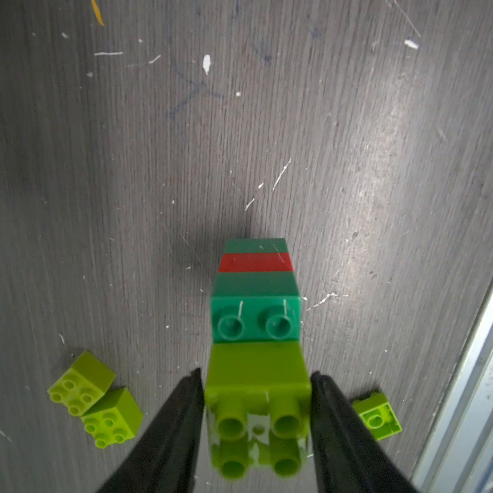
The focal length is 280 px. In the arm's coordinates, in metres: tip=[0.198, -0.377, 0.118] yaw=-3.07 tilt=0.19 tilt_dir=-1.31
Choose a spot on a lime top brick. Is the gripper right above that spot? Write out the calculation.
Lime top brick: pixel (254, 409)
Spot straight below the gripper: (251, 393)
Offset right in the picture ≈ 0.001 m
Offset up in the picture ≈ 0.007 m, ignoring height (the point only appears below the landing spot because of the viewpoint)
Picture right, in the arm's axes = (cos(yaw), sin(yaw)) = (cos(-3.07), sin(-3.07)) = (-0.997, -0.072)
Picture up, in the arm's axes = (-sin(yaw), cos(yaw)) = (0.072, -0.997)
Move = offset right × picture right + offset up × picture up = 0.001 × (-0.997, -0.072) + 0.007 × (0.072, -0.997) = (0.000, -0.007) m
New position = tip + move = (0.198, -0.377) + (0.000, -0.007) = (0.198, -0.384) m
Distance to move = √(0.000² + (-0.007)²) = 0.007 m
Lined up (within 0.02 m)? 0.007 < 0.02, so yes
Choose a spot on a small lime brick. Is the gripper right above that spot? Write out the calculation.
Small lime brick: pixel (376, 415)
Spot straight below the gripper: (251, 393)
Offset right in the picture ≈ 0.095 m
Offset up in the picture ≈ -0.114 m
Picture right, in the arm's axes = (cos(yaw), sin(yaw)) = (cos(-3.07), sin(-3.07)) = (-0.997, -0.072)
Picture up, in the arm's axes = (-sin(yaw), cos(yaw)) = (0.072, -0.997)
Move = offset right × picture right + offset up × picture up = 0.095 × (-0.997, -0.072) + (-0.114) × (0.072, -0.997) = (-0.103, 0.107) m
New position = tip + move = (0.198, -0.377) + (-0.103, 0.107) = (0.095, -0.270) m
Distance to move = √((-0.103)² + 0.107²) = 0.149 m
Lined up (within 0.02 m)? 0.149 ≥ 0.02, so no
